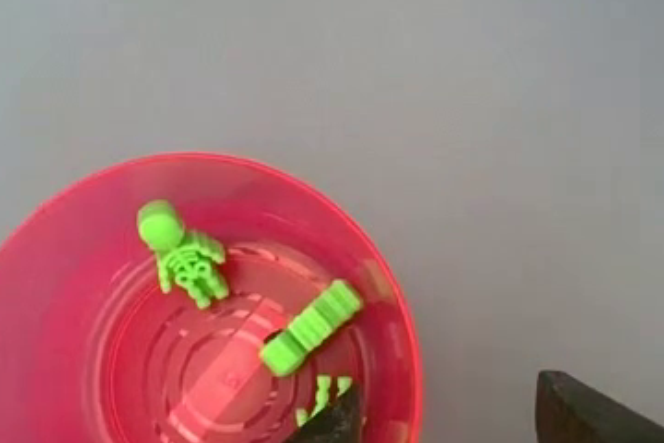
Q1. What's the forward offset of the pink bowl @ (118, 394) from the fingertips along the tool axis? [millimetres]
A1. 68 millimeters.

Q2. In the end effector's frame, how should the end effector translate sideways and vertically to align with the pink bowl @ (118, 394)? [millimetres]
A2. 92 millimeters to the left, 37 millimeters down.

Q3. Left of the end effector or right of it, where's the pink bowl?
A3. Left.

